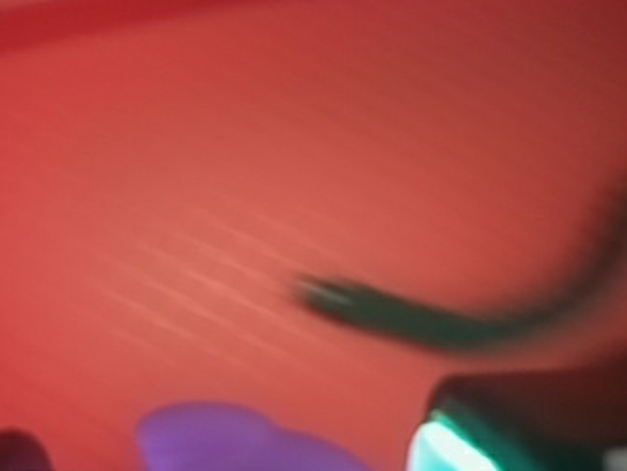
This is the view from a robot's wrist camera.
In camera coordinates, the spot at pixel x=99, y=2 has a depth of 17.7 cm.
The camera depth at the spot at pixel x=410, y=27 is 20.8 cm.
From the lens, the spot at pixel x=293, y=31 is about 19.8 cm away.
The distance from the camera to the spot at pixel x=110, y=331 is 16.6 cm.
The vector from the spot at pixel x=99, y=2 to the spot at pixel x=110, y=331 has a length of 9.6 cm.
The range from the camera to the spot at pixel x=569, y=16 is 22.5 cm.
From the viewpoint of this photo, the spot at pixel x=359, y=248 is 18.8 cm away.
